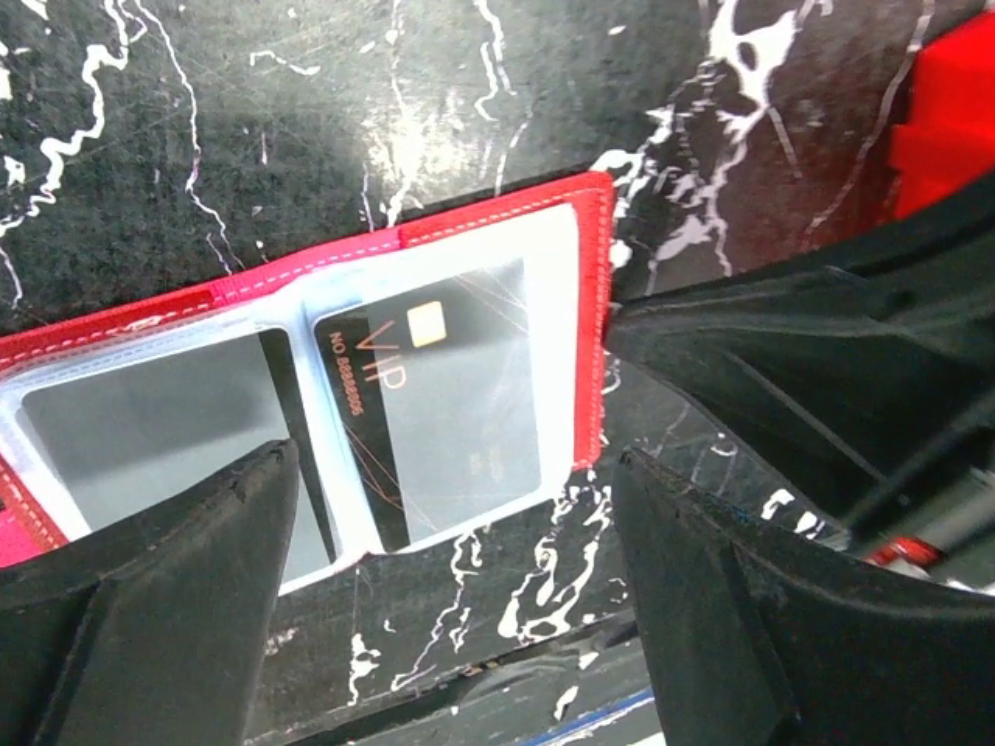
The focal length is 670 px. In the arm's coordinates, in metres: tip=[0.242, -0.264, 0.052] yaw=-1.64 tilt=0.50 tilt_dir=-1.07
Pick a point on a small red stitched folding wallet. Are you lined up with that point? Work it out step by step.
Small red stitched folding wallet: pixel (398, 348)
Going straight down, the gripper lands at: (403, 387)
Error right in the image ≈ -0.001 m
Error up in the image ≈ 0.011 m
Image right, in the arm's axes = (cos(yaw), sin(yaw)) = (cos(-1.64), sin(-1.64)) = (-0.069, -0.998)
Image up, in the arm's axes = (-sin(yaw), cos(yaw)) = (0.998, -0.069)
Move = error right × image right + error up × image up = -0.001 × (-0.069, -0.998) + 0.011 × (0.998, -0.069) = (0.011, 0.000) m
Goal = tip + move = (0.242, -0.264) + (0.011, 0.000) = (0.253, -0.264) m
Distance to move = √(0.011² + 0.000²) = 0.011 m
Lined up (within 0.02 m)? 0.011 < 0.02, so yes
